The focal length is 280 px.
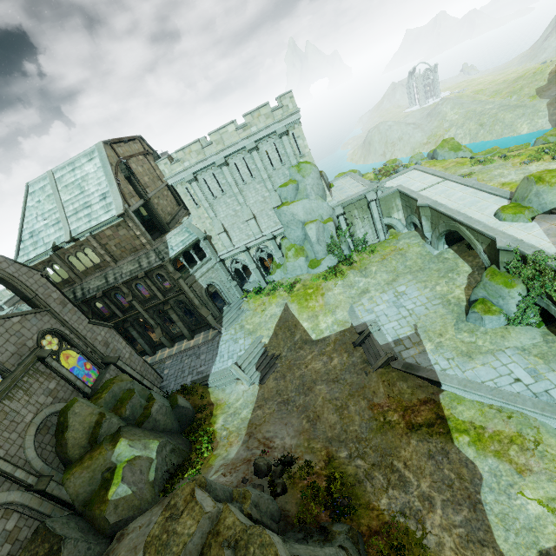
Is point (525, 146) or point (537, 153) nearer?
point (537, 153)

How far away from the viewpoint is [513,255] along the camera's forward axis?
52.7 ft

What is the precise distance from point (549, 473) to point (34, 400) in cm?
2713

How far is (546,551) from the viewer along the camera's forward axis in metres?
10.9

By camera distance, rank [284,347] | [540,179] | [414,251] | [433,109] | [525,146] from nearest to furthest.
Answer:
[540,179], [284,347], [414,251], [525,146], [433,109]

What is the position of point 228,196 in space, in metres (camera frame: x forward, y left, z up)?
(28.20, 4.98, 8.24)

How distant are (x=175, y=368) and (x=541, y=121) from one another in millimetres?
75631

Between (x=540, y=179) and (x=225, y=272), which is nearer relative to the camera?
(x=540, y=179)

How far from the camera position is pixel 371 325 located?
21.6 metres

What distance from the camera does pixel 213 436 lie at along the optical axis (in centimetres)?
2003

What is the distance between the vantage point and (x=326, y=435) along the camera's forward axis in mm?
18297

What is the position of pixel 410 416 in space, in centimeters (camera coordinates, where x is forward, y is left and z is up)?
(1648, -786, -822)

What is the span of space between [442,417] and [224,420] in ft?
48.6

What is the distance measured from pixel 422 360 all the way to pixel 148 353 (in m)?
27.8

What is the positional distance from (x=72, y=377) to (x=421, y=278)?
27787 mm

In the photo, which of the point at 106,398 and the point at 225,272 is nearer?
the point at 106,398

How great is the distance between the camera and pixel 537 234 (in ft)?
52.4

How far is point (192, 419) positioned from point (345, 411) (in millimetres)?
12149

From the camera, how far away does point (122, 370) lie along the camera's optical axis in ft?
75.4

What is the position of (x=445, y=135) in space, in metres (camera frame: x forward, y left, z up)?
(65.38, -39.33, 33.61)

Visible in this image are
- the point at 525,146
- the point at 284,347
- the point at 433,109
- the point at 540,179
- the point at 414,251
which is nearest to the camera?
the point at 540,179

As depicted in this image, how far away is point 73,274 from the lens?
92.3 feet

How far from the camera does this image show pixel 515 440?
1370 cm
